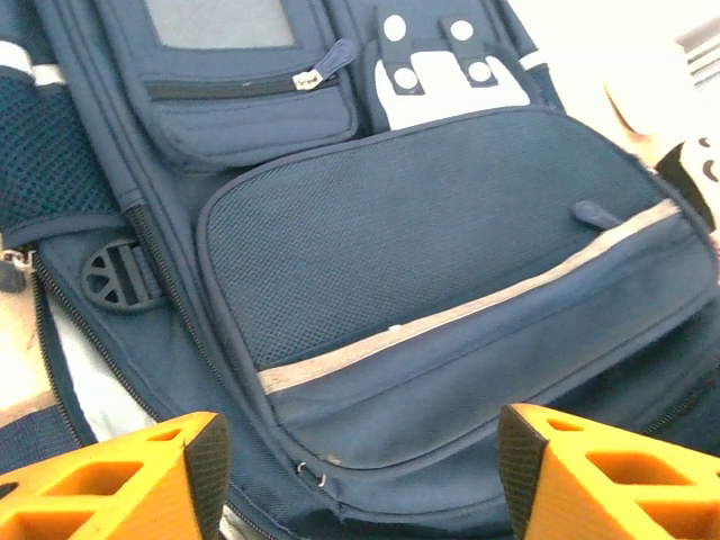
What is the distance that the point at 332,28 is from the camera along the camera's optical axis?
0.266 metres

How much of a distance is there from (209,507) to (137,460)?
0.022 metres

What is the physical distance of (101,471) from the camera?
72mm

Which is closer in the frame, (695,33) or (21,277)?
(21,277)

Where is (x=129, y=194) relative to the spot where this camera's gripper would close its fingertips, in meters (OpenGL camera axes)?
(-0.101, 0.068, -0.098)

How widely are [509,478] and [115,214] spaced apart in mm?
193

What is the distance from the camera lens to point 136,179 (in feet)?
0.631

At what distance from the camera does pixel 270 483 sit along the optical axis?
200mm

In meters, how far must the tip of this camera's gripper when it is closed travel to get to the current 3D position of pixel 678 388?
0.192

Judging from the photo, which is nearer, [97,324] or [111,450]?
[111,450]

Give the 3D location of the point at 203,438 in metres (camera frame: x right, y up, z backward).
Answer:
(-0.028, -0.031, -0.082)

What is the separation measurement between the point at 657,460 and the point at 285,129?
210 millimetres

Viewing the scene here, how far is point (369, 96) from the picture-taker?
0.260 metres

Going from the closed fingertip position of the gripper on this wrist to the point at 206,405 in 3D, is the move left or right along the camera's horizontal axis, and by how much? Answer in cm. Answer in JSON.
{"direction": "left", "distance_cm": 7.2}

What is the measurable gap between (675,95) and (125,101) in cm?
59.9

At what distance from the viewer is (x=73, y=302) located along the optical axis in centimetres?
19.3

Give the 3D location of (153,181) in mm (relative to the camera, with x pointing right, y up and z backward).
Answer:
(-90, 39, -194)

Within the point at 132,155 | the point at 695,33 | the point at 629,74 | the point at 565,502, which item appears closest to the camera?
the point at 565,502

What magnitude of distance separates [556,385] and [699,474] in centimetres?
15.0

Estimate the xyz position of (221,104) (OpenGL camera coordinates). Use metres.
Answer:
(-0.067, 0.083, -0.219)

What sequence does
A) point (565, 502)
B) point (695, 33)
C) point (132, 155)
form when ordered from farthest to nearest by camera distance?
point (695, 33) > point (132, 155) > point (565, 502)

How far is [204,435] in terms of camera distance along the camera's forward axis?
0.082 meters

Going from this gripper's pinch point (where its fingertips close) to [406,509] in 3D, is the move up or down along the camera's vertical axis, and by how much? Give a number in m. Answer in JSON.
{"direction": "down", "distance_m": 0.075}

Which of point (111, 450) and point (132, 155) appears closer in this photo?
point (111, 450)

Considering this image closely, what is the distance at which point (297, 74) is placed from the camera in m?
0.244

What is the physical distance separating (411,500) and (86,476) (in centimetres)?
16.7

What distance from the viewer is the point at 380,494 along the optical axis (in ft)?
0.648
